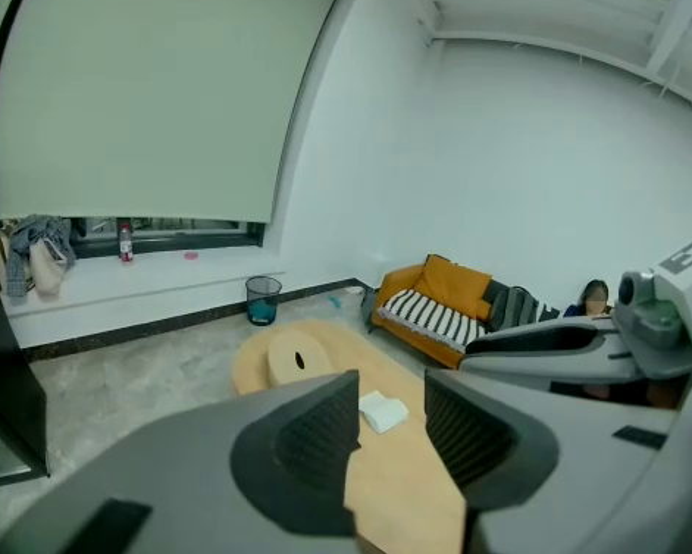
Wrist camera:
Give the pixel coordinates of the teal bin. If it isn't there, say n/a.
x=260, y=299
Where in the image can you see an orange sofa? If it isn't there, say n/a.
x=432, y=301
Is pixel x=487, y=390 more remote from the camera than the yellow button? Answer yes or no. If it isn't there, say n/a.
n/a
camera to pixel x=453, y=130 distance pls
Seen from the camera, pixel x=453, y=130 lies at a depth of 1.46m.
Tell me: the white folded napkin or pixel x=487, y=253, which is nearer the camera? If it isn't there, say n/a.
Of the white folded napkin and pixel x=487, y=253, the one in front from the camera's view is the white folded napkin.
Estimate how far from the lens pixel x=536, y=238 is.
Pixel x=536, y=238 has a depth from the camera of 1.20m.
